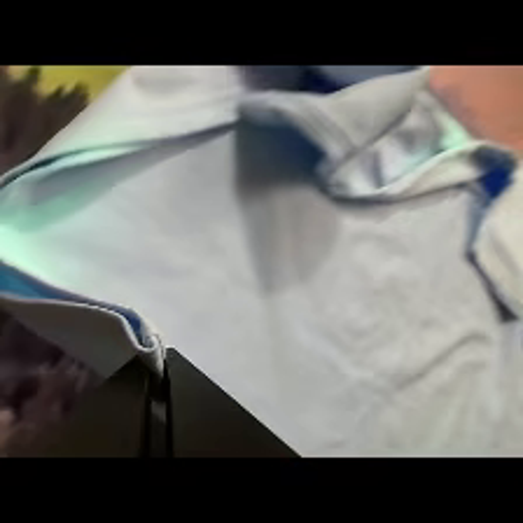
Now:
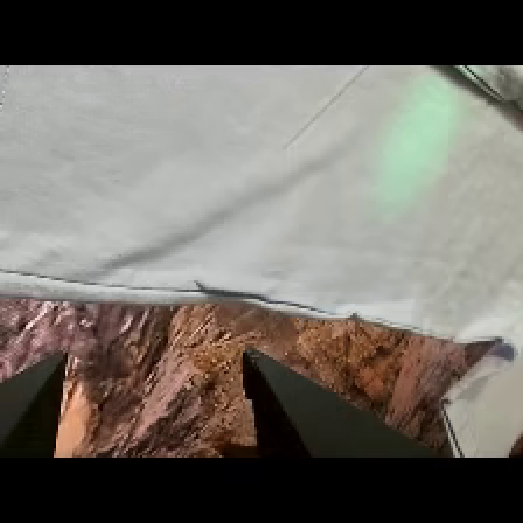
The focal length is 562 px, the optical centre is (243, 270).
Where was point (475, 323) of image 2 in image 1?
out of view
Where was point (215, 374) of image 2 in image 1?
out of view
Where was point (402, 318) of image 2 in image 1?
out of view
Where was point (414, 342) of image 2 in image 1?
out of view
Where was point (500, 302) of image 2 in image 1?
out of view
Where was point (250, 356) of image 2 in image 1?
on the gripper
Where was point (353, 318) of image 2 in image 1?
out of view
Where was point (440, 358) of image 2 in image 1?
out of view
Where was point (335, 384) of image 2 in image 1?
out of view
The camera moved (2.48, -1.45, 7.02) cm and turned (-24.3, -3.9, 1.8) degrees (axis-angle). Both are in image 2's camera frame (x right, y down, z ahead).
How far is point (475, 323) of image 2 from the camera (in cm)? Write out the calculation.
In image 1: out of view, so can't triangulate
Depth by eye ≈ 37.5 cm
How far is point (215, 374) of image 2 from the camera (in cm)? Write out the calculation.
In image 1: out of view, so can't triangulate
Depth by eye ≈ 26.4 cm
